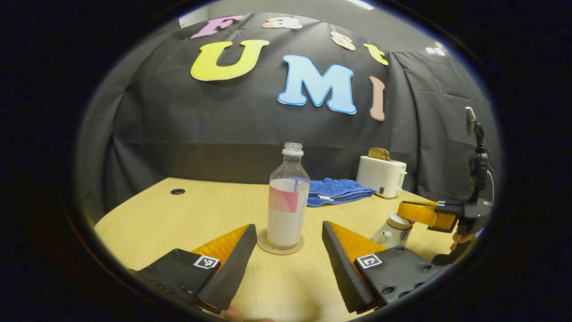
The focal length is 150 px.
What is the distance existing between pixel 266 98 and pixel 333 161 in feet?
1.42

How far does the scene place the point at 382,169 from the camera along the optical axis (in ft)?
1.69

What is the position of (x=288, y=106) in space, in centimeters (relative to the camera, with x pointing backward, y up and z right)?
(-54.9, 27.0, 0.7)

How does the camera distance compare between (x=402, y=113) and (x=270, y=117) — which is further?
(x=402, y=113)

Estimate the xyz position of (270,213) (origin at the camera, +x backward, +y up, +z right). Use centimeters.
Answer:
(-22.0, -9.3, -2.7)

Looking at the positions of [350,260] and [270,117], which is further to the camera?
[270,117]

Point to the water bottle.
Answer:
(288, 201)

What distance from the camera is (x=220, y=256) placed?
0.249 ft

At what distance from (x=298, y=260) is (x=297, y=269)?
0.89 inches

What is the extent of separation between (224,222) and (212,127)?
0.40 m

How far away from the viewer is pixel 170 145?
45.1cm

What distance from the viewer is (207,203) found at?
37.1cm

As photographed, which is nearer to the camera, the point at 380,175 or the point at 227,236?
the point at 227,236

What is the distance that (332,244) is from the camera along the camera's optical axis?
4.00 inches

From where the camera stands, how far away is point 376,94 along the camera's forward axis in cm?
61.8

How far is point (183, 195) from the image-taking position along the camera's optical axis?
0.39 m

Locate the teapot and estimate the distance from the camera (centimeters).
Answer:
(393, 230), 17.9 centimeters

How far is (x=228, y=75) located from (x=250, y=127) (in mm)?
292

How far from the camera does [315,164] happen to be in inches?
24.52
